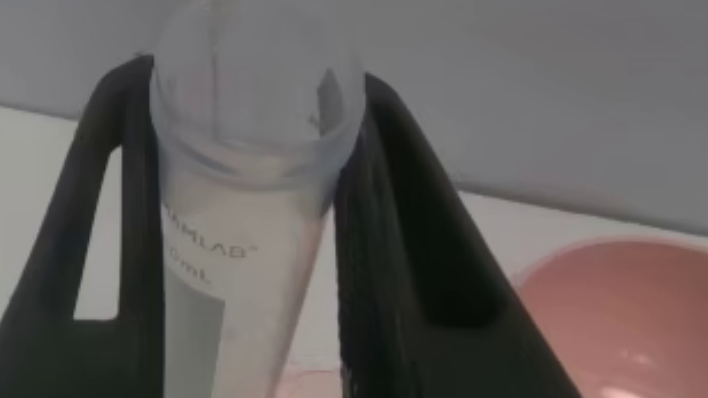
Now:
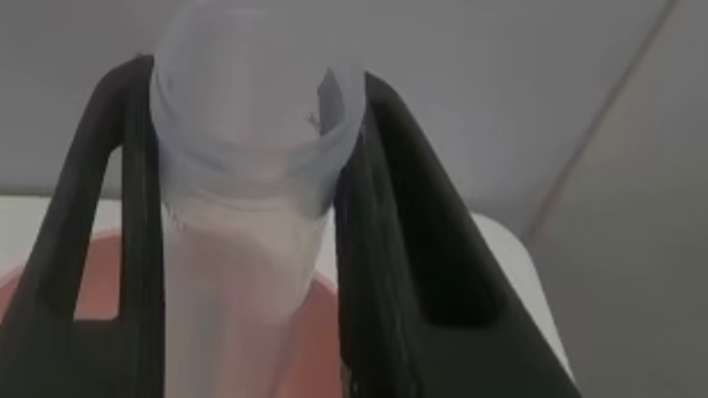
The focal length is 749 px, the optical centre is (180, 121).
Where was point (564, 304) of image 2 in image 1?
out of view
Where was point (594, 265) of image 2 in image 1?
out of view
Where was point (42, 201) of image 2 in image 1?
[480, 197]
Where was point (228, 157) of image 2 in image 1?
moved
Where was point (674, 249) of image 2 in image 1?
out of view
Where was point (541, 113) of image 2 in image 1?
out of view
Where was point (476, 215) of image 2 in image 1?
out of view
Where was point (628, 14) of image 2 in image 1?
out of view
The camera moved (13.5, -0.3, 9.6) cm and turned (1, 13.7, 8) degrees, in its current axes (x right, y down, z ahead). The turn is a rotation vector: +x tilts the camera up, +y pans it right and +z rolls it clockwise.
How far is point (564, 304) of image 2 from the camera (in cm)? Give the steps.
Same point in image 1: out of view, so can't triangulate
Estimated depth ≈ 35.7 cm
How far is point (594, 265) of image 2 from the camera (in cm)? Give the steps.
Same point in image 1: out of view, so can't triangulate
Estimated depth ≈ 34.5 cm
